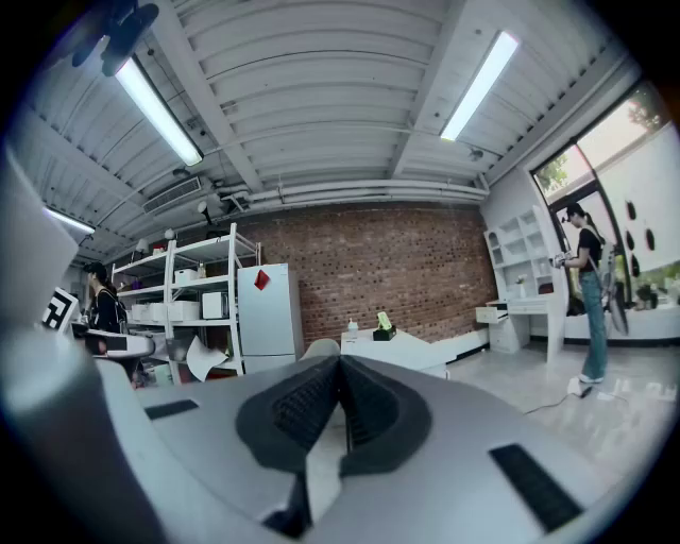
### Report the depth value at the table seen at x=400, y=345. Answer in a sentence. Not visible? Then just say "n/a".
The photo places the table seen at x=400, y=345 at a depth of 3.5 ft.

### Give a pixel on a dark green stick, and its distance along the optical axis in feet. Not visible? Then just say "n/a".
n/a

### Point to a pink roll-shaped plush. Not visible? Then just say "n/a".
n/a

